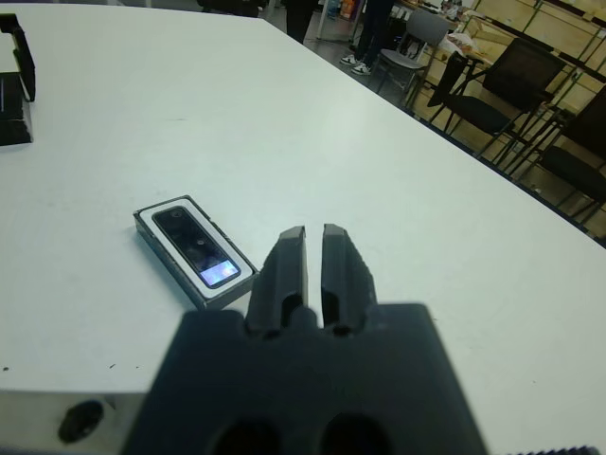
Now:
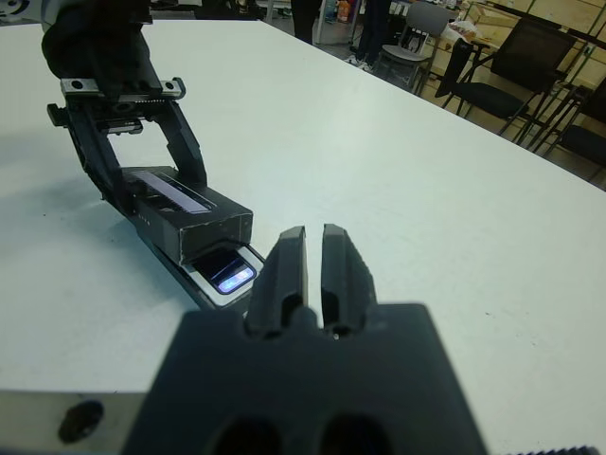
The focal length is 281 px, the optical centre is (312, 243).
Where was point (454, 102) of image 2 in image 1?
[444, 113]
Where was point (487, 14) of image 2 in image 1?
[484, 29]
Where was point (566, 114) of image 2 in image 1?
[549, 135]
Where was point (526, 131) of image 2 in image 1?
[511, 147]
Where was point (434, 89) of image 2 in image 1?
[427, 98]
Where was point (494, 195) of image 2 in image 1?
[462, 215]
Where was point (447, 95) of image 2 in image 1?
[439, 105]
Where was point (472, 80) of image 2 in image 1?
[464, 93]
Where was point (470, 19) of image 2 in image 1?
[467, 32]
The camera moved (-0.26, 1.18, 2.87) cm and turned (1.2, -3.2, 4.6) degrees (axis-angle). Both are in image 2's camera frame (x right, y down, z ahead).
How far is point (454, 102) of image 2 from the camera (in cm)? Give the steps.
Match in image 1: (444, 113)
Lens distortion: small
Without the rotation = (444, 113) rotated by (-1.2, 3.2, -4.6) degrees = (451, 106)
Parallax in y = 106 - 102 = 4 px, too small to triangulate
Estimated depth ~ 233.5 cm
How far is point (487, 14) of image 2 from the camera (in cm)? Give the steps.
Match in image 1: (484, 29)
Lens distortion: small
Without the rotation = (484, 29) rotated by (-1.2, 3.2, -4.6) degrees = (485, 17)
Parallax in y = 17 - 14 = 3 px, too small to triangulate
Estimated depth ~ 227.8 cm
